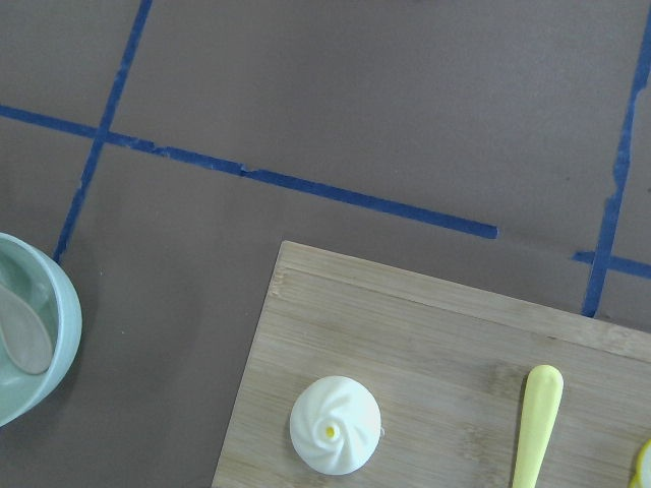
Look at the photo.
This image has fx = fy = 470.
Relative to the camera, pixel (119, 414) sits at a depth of 0.351 metres.
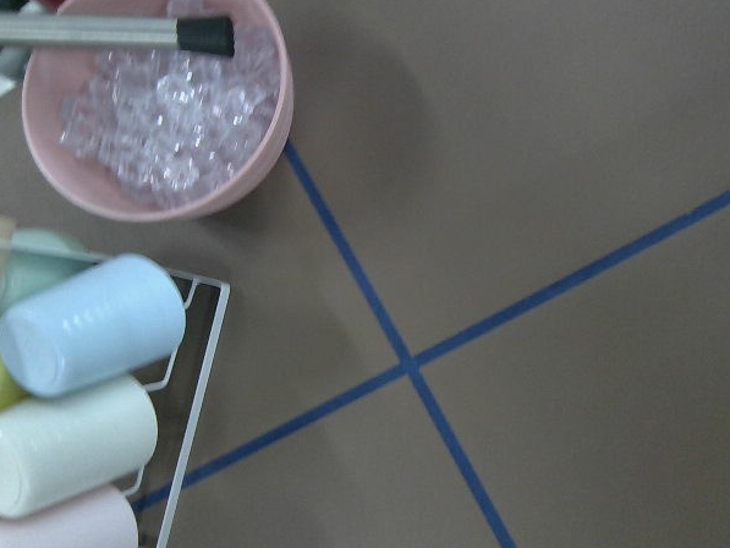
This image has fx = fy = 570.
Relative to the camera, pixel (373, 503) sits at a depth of 0.426 metres.
